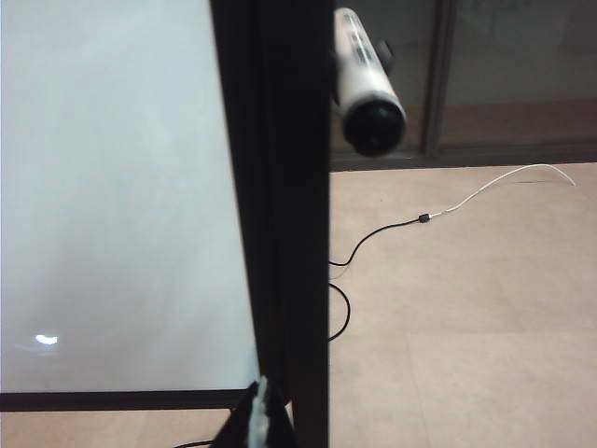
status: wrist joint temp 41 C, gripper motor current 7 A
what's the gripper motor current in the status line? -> The gripper motor current is 7 A.
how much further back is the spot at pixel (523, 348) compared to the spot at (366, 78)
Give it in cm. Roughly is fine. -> The gap is 97 centimetres.
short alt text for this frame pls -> Dark-framed pale panel above a floor with a loose cord
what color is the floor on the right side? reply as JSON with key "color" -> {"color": "beige"}
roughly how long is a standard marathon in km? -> About 42.2 km
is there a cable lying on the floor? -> Yes, there's a cable on the floor.
